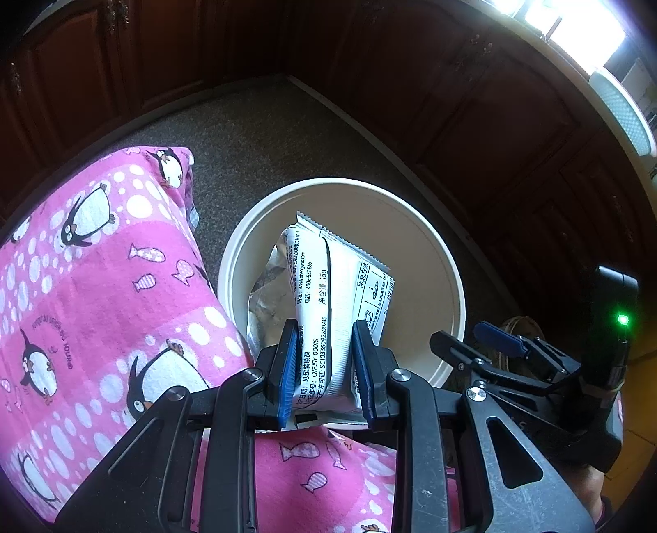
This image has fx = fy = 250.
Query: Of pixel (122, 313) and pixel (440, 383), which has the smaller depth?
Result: pixel (122, 313)
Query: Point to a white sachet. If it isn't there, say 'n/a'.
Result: (328, 311)
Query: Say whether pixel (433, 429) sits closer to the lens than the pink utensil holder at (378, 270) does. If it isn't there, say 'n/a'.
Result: n/a
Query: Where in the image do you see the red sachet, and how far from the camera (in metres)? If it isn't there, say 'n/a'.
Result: n/a
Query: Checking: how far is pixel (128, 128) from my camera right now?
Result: ~0.707 meters
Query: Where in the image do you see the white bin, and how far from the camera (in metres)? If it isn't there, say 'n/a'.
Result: (447, 262), 0.283 meters
